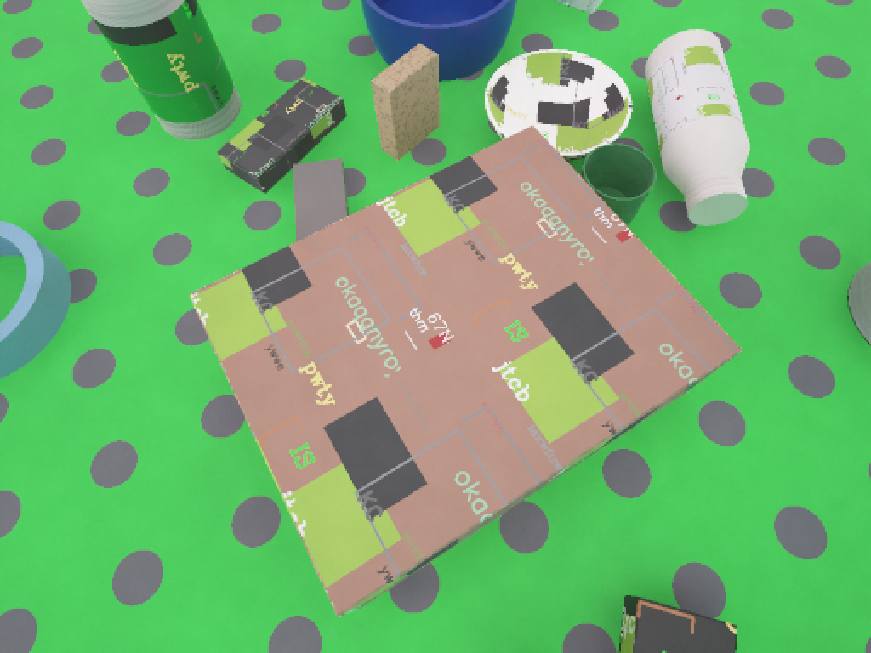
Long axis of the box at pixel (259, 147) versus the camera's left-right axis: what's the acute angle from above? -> ~54 degrees
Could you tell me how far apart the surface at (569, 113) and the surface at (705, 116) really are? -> ~3.5 inches
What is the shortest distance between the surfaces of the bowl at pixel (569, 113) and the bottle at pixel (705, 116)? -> ~0.7 inches
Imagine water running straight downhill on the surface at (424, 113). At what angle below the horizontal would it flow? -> ~90 degrees
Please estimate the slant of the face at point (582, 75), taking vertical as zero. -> ~36 degrees
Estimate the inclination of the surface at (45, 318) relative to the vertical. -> ~0 degrees
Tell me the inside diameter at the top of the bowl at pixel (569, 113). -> ~3.4 inches
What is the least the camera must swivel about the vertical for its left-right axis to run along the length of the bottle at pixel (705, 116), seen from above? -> ~88 degrees
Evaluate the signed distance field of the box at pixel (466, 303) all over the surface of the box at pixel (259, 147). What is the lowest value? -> ~3.5 inches
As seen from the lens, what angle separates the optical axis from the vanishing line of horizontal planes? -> ~65 degrees
